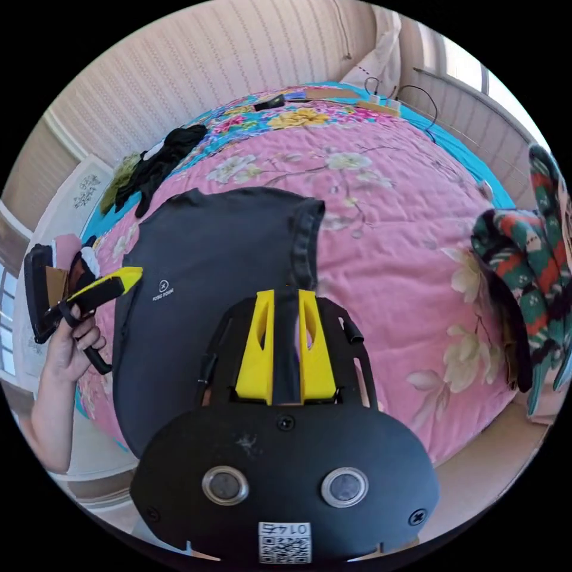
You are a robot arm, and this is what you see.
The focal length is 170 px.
What's the 3D distance the surface at (186, 314) to the surface at (175, 400)?
Answer:
About 13.5 centimeters.
How far is the surface at (200, 215) from the surface at (345, 376)?
Answer:
Around 34.4 centimeters.
Tell me the distance between the surface at (216, 194) and the surface at (338, 261).
Answer:
That's roughly 27.3 centimeters.
Give me the range from the camera to the surface at (283, 376).
Answer:
It's 17.1 centimeters away.
Depth reading at the surface at (186, 314)?
Answer:
Around 23.0 centimeters.
Which has the lower depth value, the surface at (216, 194) or the surface at (338, 261)?
Answer:
It's the surface at (338, 261).
Which of the surface at (345, 376) and the surface at (200, 215) is at the greater distance from the camera?
Answer:
The surface at (200, 215) sits farther back.
